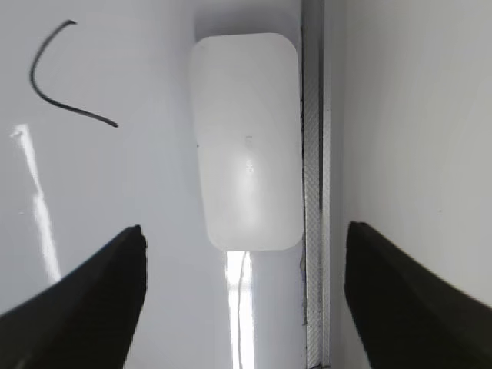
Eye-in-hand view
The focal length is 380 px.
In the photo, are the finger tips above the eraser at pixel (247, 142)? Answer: no
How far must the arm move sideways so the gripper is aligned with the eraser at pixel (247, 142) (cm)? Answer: right 0.4 cm
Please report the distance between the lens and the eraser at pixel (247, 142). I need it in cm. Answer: ~22.6 cm
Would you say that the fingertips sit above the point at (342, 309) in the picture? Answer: yes
